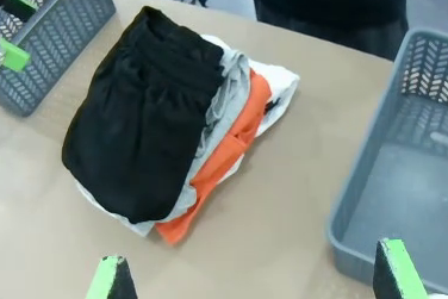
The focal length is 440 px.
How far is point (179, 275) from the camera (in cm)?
51.2
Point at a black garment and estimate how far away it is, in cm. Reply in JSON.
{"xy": [131, 143], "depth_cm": 45.4}
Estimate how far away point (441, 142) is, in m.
0.566
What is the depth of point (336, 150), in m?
0.578
